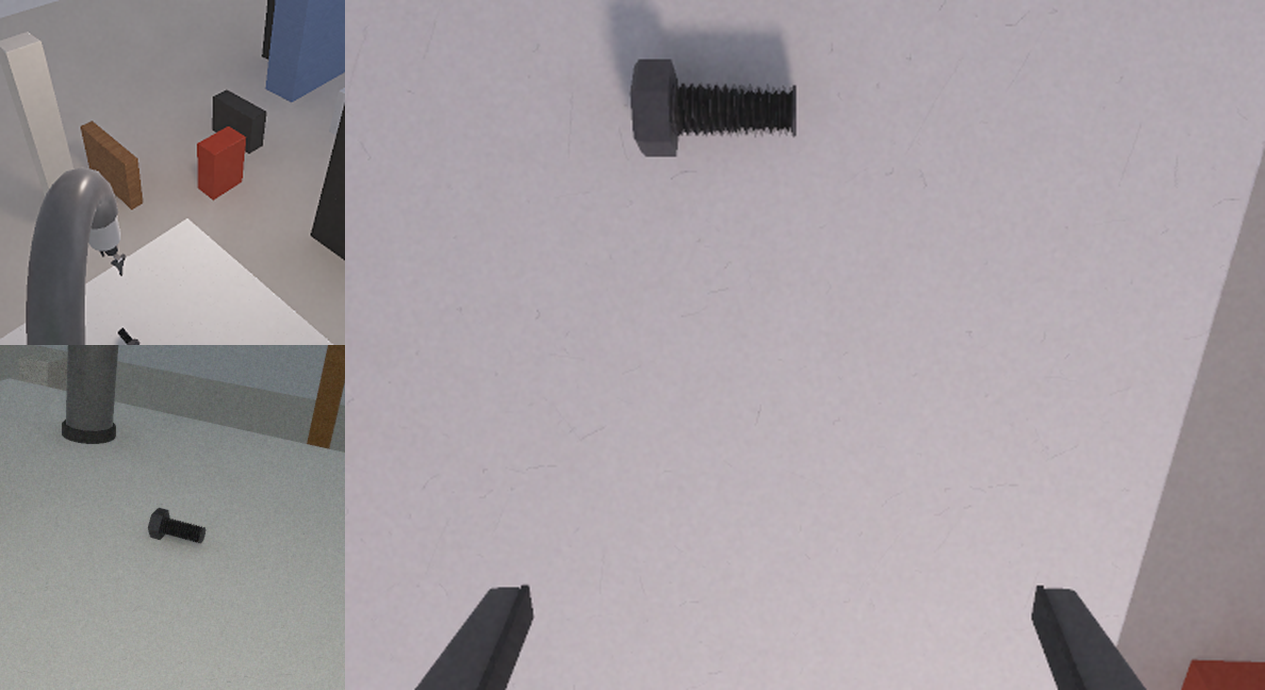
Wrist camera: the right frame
1. Can you confirm the bolt lies to the right of the end effector?
No.
2. Project the fingertip-to-bolt vector onto the approach axis: how long is it? Use millimetres.
That'd be 260 mm.
3. How far vertically does the bolt sit from the gripper's forward line, in the gripper's own frame? Use millimetres.
24 mm up in the wrist view.
